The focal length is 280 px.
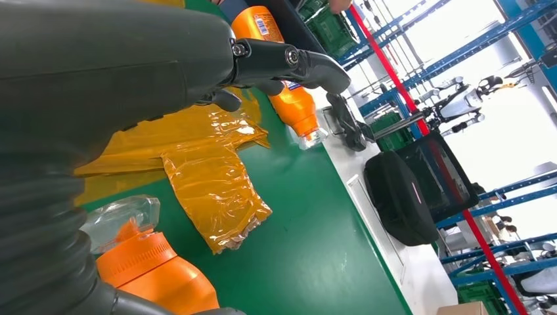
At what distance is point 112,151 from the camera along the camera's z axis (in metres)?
0.254

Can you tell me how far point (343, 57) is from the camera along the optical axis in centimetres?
231.9

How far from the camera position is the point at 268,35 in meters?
0.499

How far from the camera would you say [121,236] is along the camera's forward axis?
0.644ft
